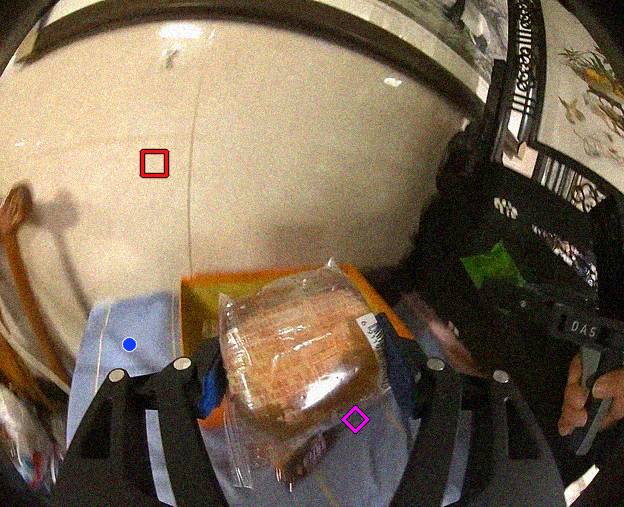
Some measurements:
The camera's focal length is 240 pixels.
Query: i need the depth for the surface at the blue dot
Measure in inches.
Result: 12.7 inches
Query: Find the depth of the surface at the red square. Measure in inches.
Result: 11.9 inches
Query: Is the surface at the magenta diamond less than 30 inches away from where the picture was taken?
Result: yes
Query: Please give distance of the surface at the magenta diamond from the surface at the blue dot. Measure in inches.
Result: 16.3 inches
